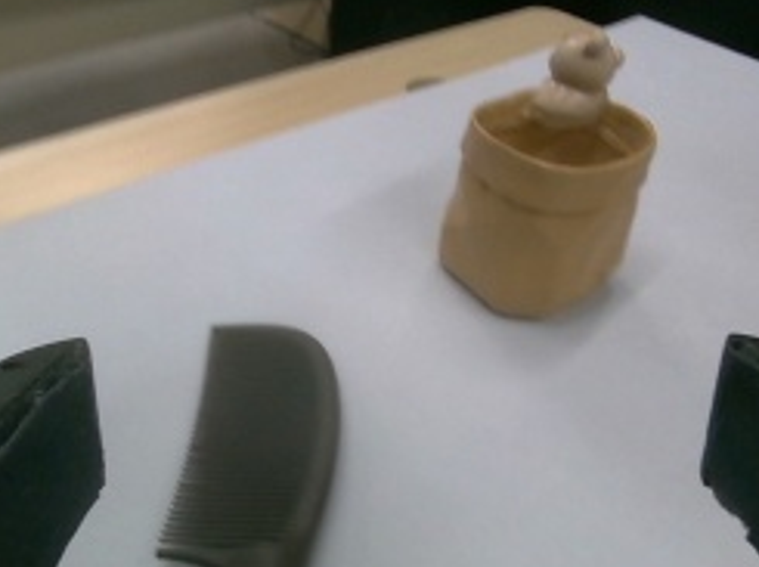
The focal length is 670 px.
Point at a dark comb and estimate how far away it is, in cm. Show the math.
Location: (258, 463)
Edge pixels: (176, 495), (319, 520)
Size in the image = sqrt((319 - 176)^2 + (520 - 495)^2) = 145 px
Actual size ≈ 4.7 cm
Distance from the camera = focal length * actual size / size in the image = 670 * 4.7 / 145 = 21.7 cm
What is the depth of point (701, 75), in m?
0.516
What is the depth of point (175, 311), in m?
0.282
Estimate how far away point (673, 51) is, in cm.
54.9
